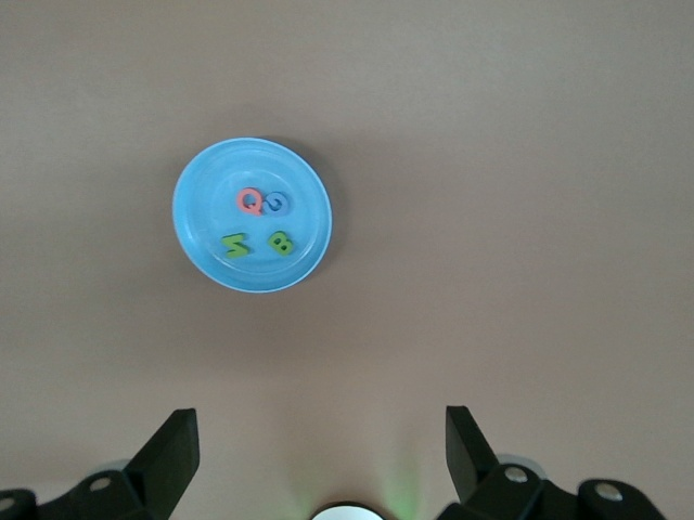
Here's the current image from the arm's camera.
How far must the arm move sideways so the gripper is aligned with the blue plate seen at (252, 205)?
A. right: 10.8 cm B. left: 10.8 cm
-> B
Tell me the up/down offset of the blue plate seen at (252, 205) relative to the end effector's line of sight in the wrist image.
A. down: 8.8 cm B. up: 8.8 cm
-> B
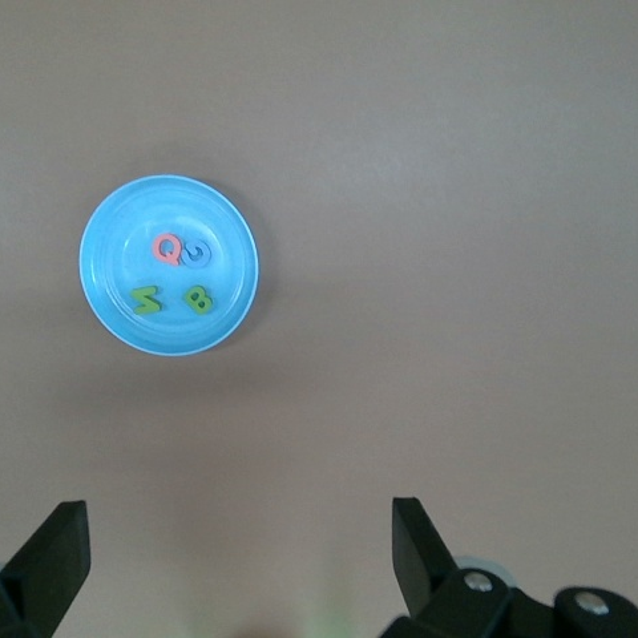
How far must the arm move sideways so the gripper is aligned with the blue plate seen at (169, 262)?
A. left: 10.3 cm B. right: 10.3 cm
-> A
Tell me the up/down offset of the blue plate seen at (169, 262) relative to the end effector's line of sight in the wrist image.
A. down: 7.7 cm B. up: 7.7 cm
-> B
